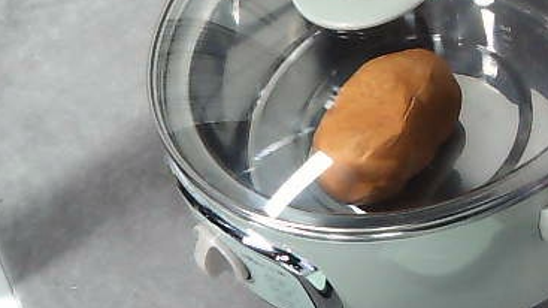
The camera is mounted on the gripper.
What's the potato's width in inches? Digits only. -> 2.3
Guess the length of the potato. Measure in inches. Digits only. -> 3.5
